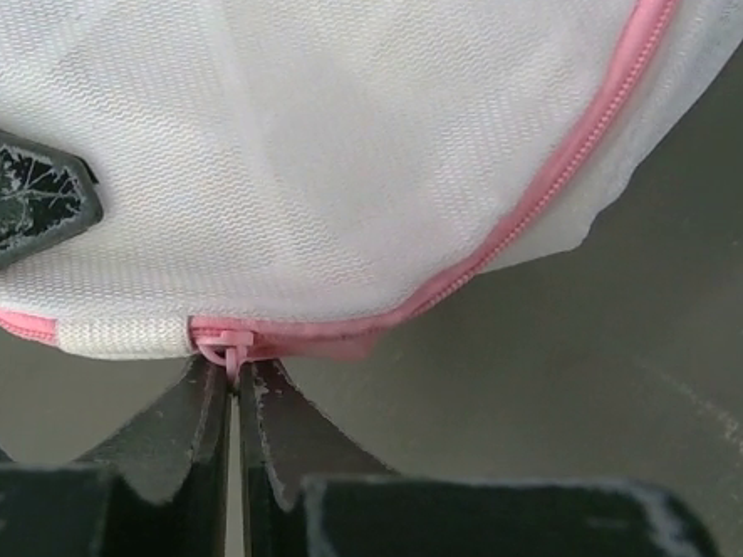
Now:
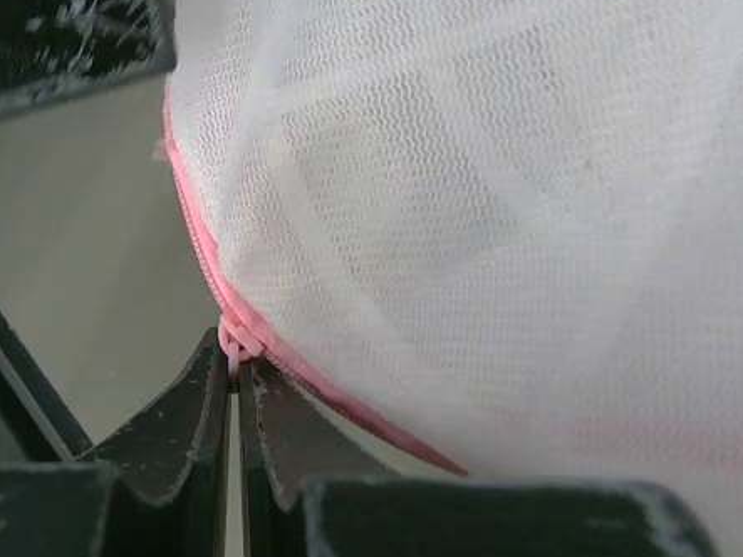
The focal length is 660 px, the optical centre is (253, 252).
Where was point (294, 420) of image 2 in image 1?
on the gripper
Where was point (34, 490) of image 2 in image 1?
on the gripper
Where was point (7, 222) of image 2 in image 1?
out of view
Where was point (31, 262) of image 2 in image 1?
out of view
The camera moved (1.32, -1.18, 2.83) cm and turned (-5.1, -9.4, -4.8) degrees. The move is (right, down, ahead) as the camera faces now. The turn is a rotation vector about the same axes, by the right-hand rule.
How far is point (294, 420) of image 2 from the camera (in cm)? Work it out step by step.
Match in image 1: it moves with the camera, so can't triangulate
Depth ≈ 9.2 cm
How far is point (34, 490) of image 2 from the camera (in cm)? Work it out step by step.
Match in image 1: it moves with the camera, so can't triangulate
Depth ≈ 3.3 cm
